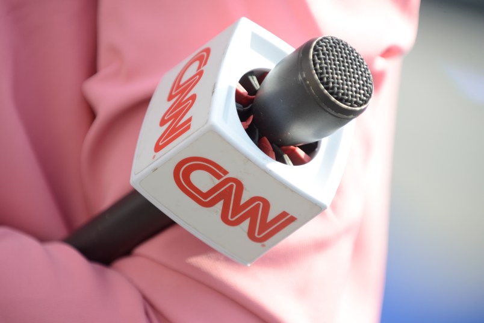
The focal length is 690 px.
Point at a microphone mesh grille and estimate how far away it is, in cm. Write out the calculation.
Location: (342, 72)
Opposite edges: (318, 39), (365, 103)
Size in pixels = sqrt((365 - 318)^2 + (103 - 39)^2) = 79 px
Real size: about 3.6 cm
Distance = focal length * real size / size in pixels = 690 * 3.6 / 79 = 31.4 cm
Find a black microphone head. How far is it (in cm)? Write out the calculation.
Location: (313, 92)
Opposite edges: (259, 129), (362, 58)
Size in pixels = sqrt((362 - 259)^2 + (129 - 58)^2) = 125 px
Real size: about 5.7 cm
Distance = focal length * real size / size in pixels = 690 * 5.7 / 125 = 31.5 cm
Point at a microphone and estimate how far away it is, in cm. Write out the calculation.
Location: (238, 146)
Opposite edges: (91, 259), (356, 52)
Size in pixels = sqrt((356 - 91)^2 + (259 - 52)^2) = 336 px
Real size: about 17.1 cm
Distance = focal length * real size / size in pixels = 690 * 17.1 / 336 = 35.1 cm
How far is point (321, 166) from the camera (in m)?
0.361
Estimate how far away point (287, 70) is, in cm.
32.1
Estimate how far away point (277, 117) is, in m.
0.333
